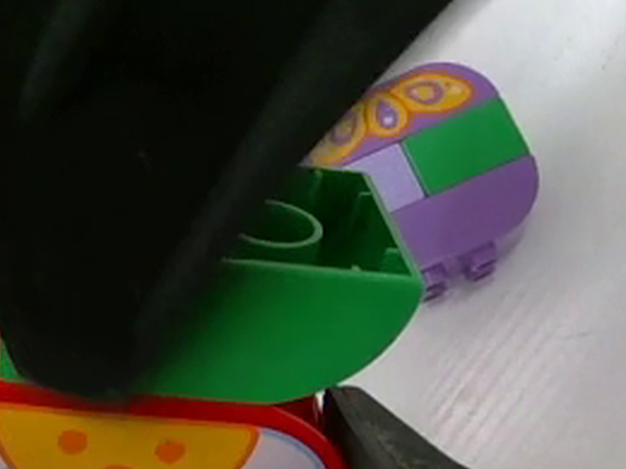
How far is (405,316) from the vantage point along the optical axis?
0.112 meters

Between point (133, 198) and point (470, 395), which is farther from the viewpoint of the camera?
point (470, 395)

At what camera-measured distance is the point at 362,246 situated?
127mm

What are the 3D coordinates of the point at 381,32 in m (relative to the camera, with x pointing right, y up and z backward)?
(0.005, 0.016, -0.078)

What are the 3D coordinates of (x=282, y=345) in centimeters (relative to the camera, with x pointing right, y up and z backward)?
(-0.4, -1.3, -11.1)

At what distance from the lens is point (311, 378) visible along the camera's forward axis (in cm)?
11.5

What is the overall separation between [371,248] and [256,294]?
0.075 feet

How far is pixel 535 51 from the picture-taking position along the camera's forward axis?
0.330 m

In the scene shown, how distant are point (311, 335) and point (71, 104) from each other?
0.045 meters

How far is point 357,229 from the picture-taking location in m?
0.130

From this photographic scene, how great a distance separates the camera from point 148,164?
8.4 centimetres

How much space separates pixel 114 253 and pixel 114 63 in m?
0.021

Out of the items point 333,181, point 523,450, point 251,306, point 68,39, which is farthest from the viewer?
point 523,450

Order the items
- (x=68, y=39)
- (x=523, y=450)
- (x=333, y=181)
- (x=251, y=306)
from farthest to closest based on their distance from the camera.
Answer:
1. (x=523, y=450)
2. (x=333, y=181)
3. (x=251, y=306)
4. (x=68, y=39)

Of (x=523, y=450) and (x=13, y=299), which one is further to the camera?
(x=523, y=450)

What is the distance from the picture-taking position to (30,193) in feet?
0.271

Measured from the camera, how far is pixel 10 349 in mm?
94

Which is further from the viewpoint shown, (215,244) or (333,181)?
(333,181)

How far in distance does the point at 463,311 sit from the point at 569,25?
102 millimetres

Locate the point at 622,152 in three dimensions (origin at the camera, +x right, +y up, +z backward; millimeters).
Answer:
(95, 25, -319)

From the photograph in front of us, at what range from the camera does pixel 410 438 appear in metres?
0.120

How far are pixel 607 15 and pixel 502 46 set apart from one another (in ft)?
0.112

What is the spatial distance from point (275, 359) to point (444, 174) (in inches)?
7.25
